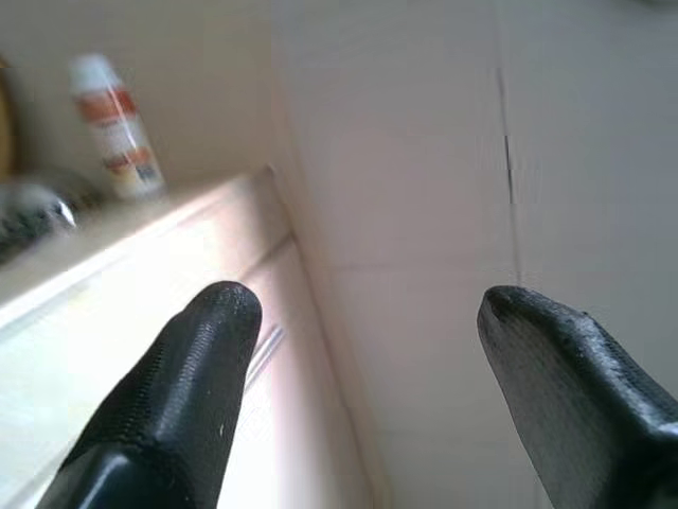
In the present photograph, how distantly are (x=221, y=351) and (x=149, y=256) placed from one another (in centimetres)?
22.8

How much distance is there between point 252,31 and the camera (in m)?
0.39

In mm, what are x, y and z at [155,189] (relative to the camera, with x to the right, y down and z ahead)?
(-191, -65, 439)

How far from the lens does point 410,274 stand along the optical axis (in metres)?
0.46

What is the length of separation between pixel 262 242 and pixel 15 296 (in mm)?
215

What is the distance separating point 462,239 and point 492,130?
0.11m

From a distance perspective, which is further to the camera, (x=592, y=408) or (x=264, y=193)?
(x=264, y=193)

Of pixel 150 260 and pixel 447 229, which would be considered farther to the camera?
pixel 447 229

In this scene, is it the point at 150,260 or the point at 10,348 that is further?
the point at 150,260

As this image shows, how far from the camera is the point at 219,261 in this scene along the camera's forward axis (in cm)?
34.4

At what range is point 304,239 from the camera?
18.83 inches

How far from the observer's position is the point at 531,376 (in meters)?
0.08

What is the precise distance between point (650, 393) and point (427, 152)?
35.5 centimetres

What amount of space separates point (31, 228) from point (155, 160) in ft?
0.44

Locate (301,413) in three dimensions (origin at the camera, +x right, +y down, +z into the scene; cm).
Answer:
(-4.2, 16.4, 44.5)

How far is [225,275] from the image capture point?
0.35 meters

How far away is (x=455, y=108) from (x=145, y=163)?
301mm

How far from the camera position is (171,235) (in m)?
0.30

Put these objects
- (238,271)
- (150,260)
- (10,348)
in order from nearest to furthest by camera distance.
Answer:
(10,348), (150,260), (238,271)

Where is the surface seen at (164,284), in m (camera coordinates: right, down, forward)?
(-0.118, 0.021, 0.287)

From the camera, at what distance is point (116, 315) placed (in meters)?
0.25

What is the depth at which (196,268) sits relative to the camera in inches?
12.50

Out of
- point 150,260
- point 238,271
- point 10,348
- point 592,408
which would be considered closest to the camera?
point 592,408
